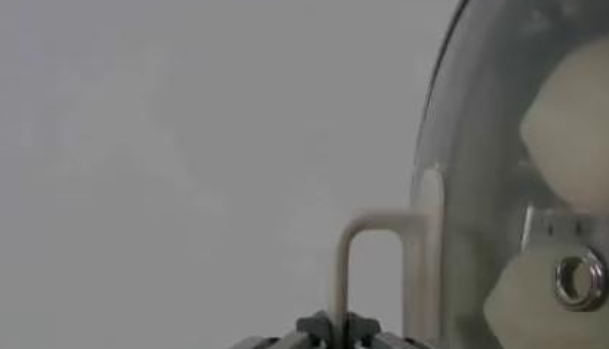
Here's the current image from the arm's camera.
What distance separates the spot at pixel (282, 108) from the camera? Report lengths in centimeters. 50.5cm.
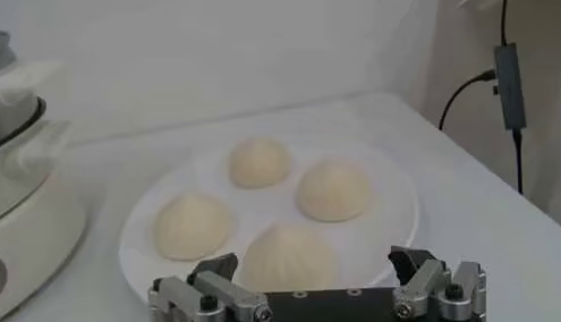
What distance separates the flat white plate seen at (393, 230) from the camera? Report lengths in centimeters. 35.4cm.
